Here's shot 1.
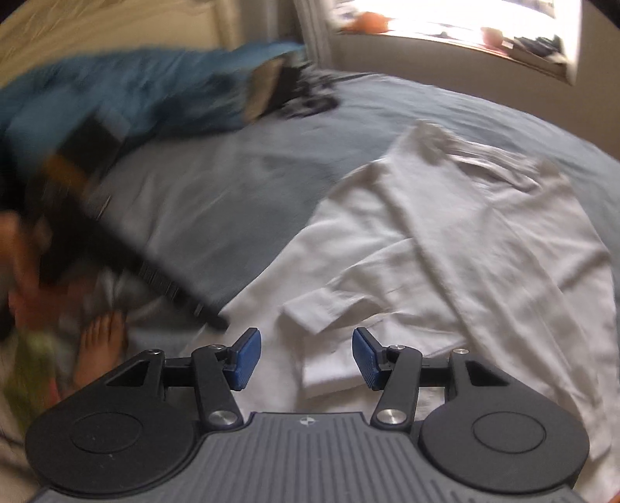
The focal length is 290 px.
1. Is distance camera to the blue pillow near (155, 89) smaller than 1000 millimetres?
Yes.
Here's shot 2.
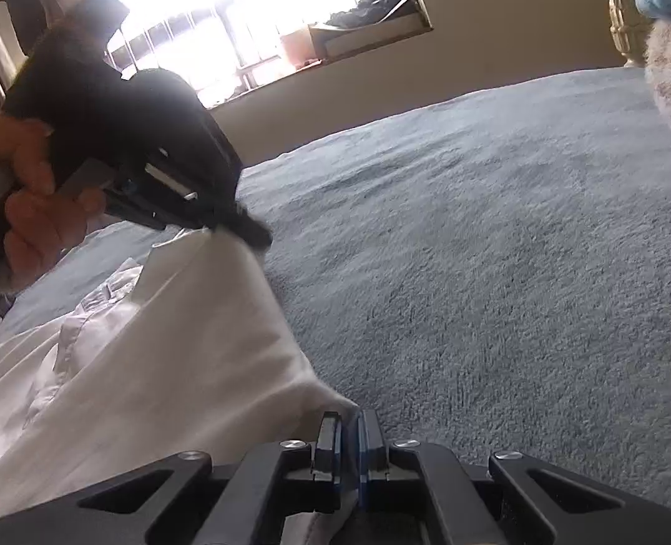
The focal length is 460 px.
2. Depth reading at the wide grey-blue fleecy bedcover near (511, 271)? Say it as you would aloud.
Two hundred three millimetres.
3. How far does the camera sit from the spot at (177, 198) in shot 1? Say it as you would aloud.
Four hundred twenty-four millimetres.
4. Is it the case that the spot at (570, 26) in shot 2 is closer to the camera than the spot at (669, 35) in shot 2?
No.
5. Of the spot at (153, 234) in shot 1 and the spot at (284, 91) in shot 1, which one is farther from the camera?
The spot at (284, 91) in shot 1.
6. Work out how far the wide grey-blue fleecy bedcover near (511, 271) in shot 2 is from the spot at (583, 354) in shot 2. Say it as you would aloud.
Sixty-seven millimetres.
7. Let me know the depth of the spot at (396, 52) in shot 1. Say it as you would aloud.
One thousand two hundred forty-four millimetres.
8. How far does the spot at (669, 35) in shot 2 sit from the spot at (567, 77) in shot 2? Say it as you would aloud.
Four hundred eighty-five millimetres.
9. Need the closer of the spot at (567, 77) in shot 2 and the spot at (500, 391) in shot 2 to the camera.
The spot at (500, 391) in shot 2.
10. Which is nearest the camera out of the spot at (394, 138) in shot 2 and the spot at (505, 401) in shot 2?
The spot at (505, 401) in shot 2.
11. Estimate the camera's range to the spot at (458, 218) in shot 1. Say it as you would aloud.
Three hundred fourteen millimetres.
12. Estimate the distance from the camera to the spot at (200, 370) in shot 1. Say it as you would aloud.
Seventy-seven millimetres.
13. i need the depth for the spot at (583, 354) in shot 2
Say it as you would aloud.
One hundred forty-two millimetres.
